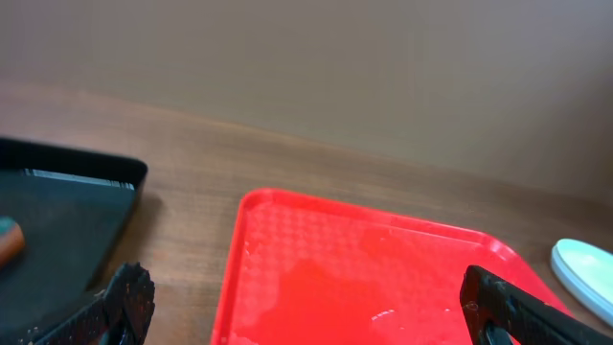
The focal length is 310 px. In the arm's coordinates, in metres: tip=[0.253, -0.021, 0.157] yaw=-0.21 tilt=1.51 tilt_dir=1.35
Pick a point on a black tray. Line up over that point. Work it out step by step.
Black tray: pixel (71, 190)
Spot straight below the gripper: below the image
Offset right in the image ~ -0.211 m
Offset up in the image ~ 0.207 m
Image right, in the arm's axes = (cos(yaw), sin(yaw)) = (cos(-0.21), sin(-0.21)) = (0.978, -0.208)
Image up, in the arm's axes = (-sin(yaw), cos(yaw)) = (0.208, 0.978)
Move = offset right * image right + offset up * image up = -0.211 * (0.978, -0.208) + 0.207 * (0.208, 0.978) = (-0.163, 0.246) m
New position = tip + move = (0.253, -0.021) + (-0.163, 0.246) = (0.090, 0.225) m
Distance to move = sqrt((-0.163)**2 + 0.246**2) = 0.295 m
Lined up already (within 0.02 m)? 0.295 >= 0.02, so no
